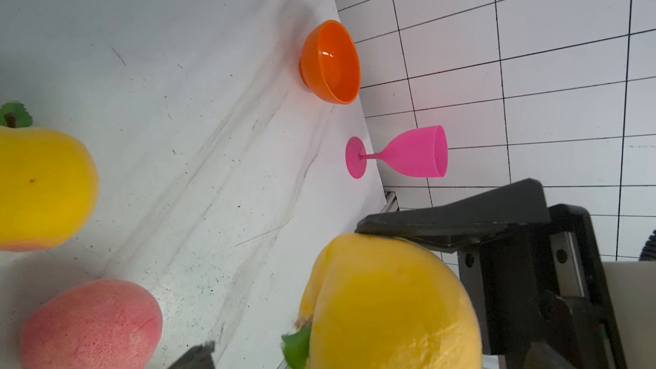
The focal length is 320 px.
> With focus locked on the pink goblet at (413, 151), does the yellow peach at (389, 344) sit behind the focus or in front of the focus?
In front of the focus
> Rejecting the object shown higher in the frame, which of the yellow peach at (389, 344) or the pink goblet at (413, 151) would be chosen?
The yellow peach
